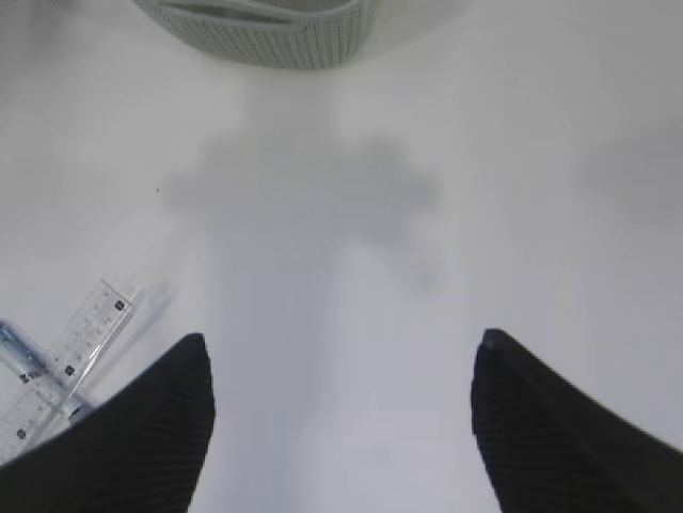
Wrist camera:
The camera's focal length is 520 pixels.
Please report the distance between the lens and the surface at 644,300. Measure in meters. 0.308 meters.
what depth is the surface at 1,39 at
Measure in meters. 0.358 meters.
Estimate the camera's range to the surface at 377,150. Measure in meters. 0.332 meters.
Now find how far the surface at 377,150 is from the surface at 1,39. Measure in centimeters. 26.8 centimeters.
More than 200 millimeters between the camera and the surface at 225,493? Yes.
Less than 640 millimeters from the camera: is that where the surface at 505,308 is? Yes.
